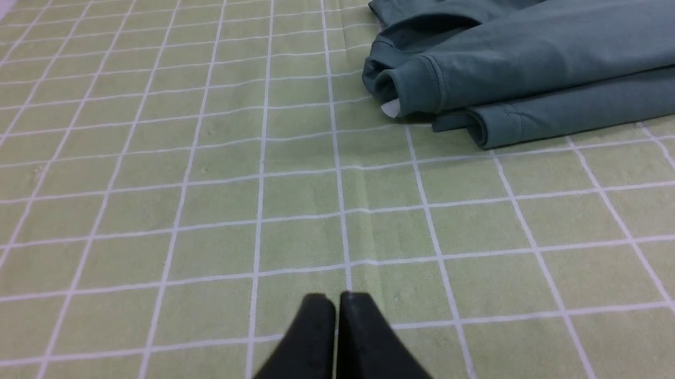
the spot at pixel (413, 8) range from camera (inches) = 18.8
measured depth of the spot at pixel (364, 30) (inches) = 19.0
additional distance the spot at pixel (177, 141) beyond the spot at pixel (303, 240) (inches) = 3.0
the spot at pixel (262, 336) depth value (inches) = 10.2
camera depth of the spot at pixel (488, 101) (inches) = 13.6
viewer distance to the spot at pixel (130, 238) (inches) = 12.3
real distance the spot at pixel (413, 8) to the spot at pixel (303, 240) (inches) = 10.4
